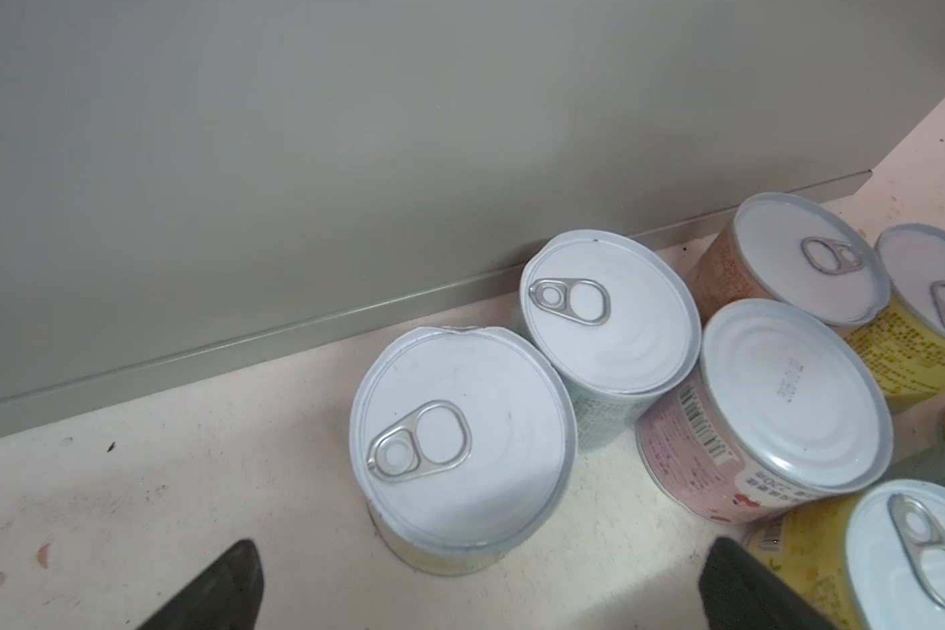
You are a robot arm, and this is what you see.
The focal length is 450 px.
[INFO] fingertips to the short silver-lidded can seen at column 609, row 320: 113mm
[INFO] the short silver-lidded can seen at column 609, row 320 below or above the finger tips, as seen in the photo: above
